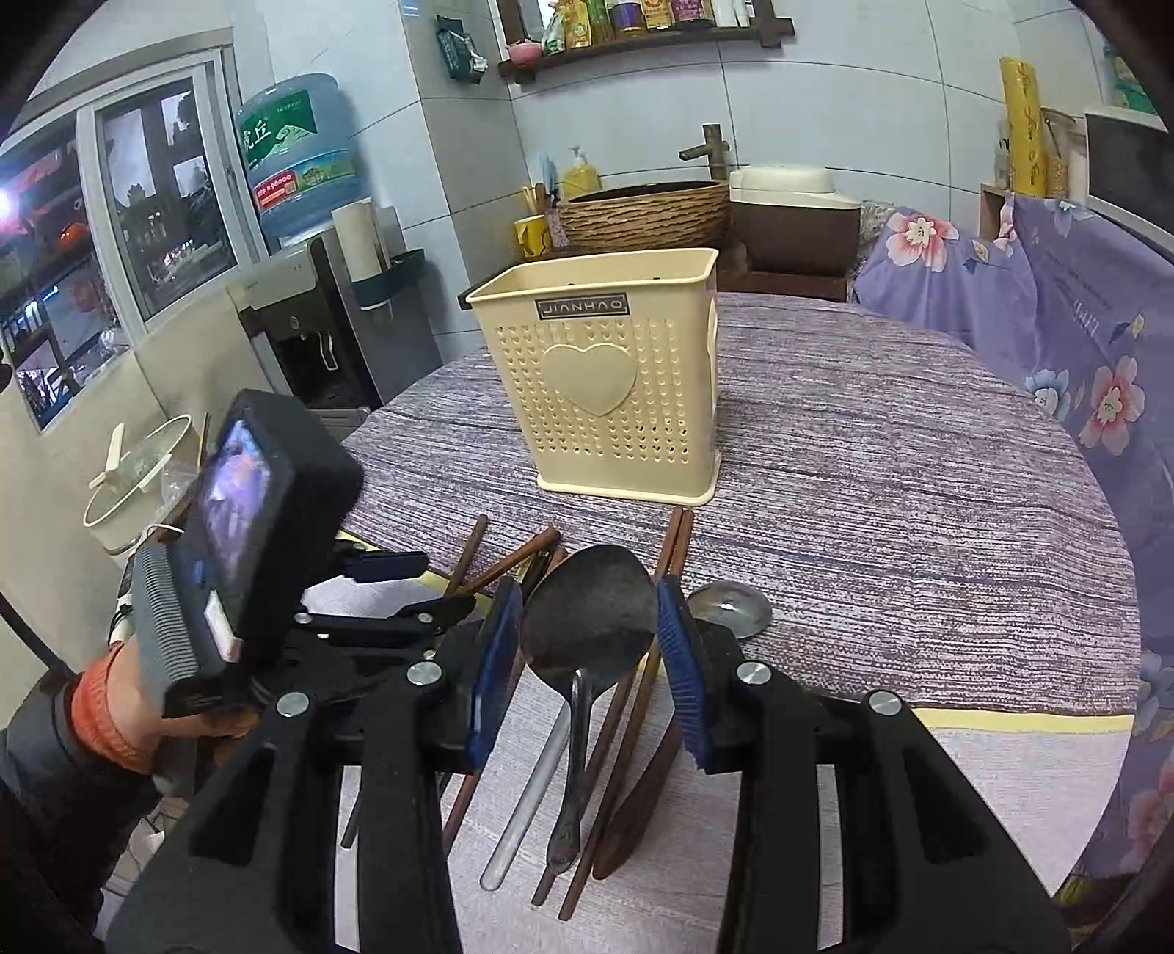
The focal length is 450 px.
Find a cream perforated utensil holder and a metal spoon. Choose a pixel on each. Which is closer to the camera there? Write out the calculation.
Cream perforated utensil holder: at (601, 346), depth ≈ 23.8 cm
Metal spoon: at (588, 621), depth ≈ 11.3 cm
Depths: 11.3 < 23.8
Closer to the camera: metal spoon
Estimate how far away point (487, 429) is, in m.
0.424
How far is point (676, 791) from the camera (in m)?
0.161
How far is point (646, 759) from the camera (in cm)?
17.7
